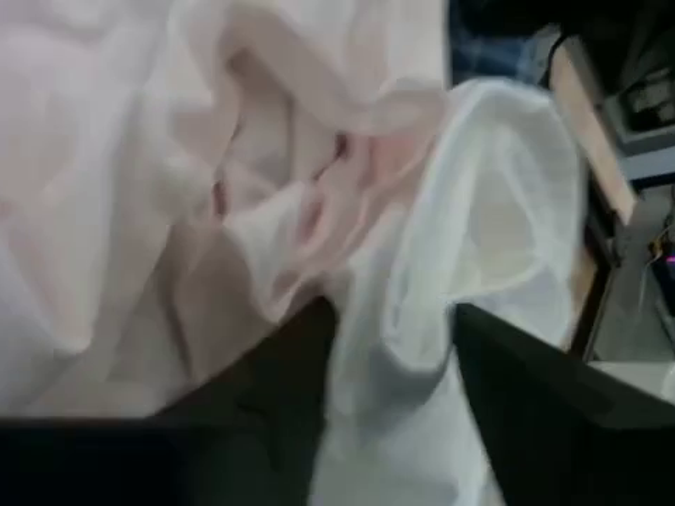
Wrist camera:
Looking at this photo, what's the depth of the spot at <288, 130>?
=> Approx. 0.12 metres.
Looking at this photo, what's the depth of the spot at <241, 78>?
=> Approx. 0.11 metres.
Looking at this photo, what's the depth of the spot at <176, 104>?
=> Approx. 0.10 metres.
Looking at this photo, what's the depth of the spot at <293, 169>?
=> Approx. 0.11 metres.
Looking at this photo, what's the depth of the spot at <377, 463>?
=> Approx. 0.11 metres.
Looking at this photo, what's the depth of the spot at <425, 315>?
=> Approx. 0.10 metres.
